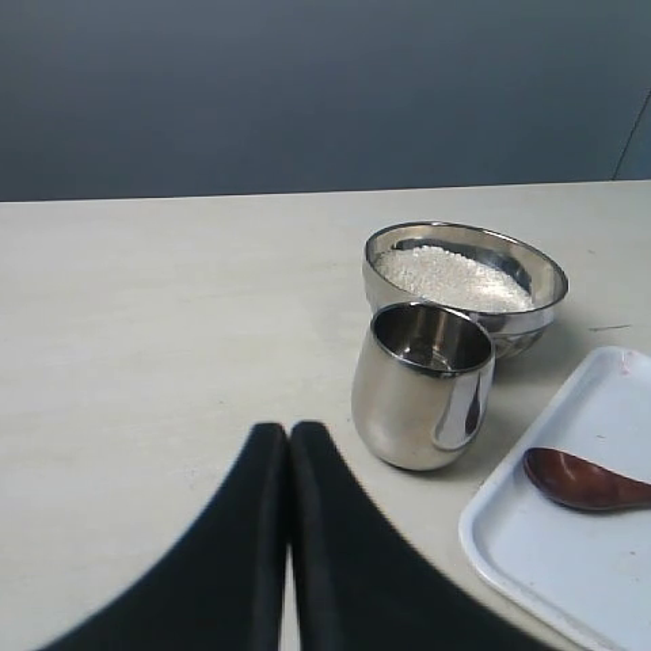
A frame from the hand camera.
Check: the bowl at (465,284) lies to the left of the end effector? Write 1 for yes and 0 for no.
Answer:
0
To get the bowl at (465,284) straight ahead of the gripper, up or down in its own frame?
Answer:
down
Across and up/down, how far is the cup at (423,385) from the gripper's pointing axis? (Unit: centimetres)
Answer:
6.1 cm right, 6.6 cm down
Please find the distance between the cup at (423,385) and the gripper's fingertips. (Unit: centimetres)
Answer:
18.0 cm
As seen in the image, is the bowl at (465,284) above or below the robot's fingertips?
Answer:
above
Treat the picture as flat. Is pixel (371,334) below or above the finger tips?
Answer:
above
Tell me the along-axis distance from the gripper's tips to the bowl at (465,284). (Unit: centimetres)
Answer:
29.3 cm
